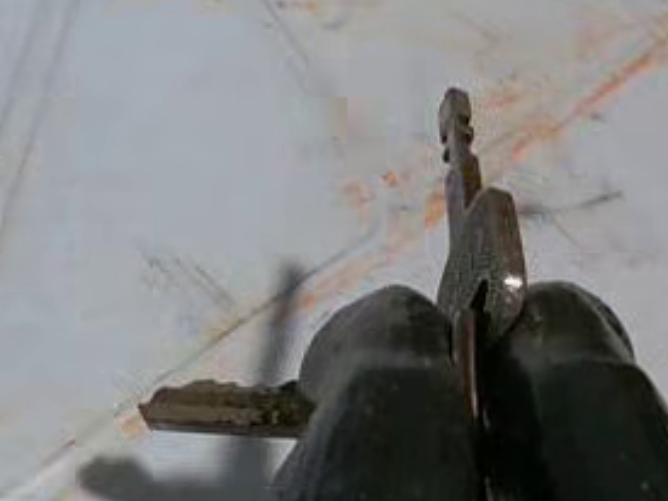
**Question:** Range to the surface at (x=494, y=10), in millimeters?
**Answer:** 220 millimeters

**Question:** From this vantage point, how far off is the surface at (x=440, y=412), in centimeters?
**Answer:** 7.1 centimeters

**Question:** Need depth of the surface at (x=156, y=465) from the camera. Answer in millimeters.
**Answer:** 136 millimeters

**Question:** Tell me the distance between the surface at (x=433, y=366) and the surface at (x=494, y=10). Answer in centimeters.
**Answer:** 15.8 centimeters

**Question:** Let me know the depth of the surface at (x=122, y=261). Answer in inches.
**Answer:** 5.9 inches

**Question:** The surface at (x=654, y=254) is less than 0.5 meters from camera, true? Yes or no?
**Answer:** yes

